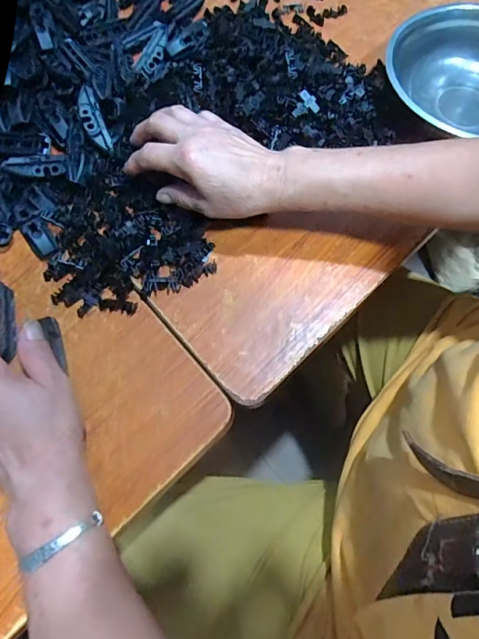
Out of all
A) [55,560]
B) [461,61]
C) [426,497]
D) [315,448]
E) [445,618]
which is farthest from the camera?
[315,448]

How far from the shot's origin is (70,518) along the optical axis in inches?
12.30

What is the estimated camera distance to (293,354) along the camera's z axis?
1.255ft

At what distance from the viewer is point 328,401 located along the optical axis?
0.872 meters

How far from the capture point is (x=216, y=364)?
1.265 ft

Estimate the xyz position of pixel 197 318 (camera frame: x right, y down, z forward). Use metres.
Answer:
(-0.037, -0.006, 0.400)

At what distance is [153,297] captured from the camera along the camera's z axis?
0.409 m

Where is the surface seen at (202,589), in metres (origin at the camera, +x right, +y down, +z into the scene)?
(-0.029, 0.228, 0.421)

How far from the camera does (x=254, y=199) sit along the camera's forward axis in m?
0.343

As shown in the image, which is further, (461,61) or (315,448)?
(315,448)

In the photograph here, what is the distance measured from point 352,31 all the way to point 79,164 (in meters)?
0.382

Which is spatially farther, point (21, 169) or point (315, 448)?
point (315, 448)

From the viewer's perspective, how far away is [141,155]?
1.190ft

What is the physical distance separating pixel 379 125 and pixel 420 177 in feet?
0.534

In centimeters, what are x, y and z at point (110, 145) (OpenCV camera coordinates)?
(-13.1, -18.1, 42.7)

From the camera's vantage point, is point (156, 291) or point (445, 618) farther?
point (156, 291)

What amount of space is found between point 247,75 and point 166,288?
0.262m

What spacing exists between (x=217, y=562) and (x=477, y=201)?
382 mm

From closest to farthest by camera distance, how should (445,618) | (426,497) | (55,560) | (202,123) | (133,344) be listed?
1. (445,618)
2. (426,497)
3. (55,560)
4. (202,123)
5. (133,344)

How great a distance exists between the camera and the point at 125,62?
455 mm

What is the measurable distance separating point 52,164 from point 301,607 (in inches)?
18.28

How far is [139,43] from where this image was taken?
1.644ft

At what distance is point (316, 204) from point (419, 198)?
0.265 feet
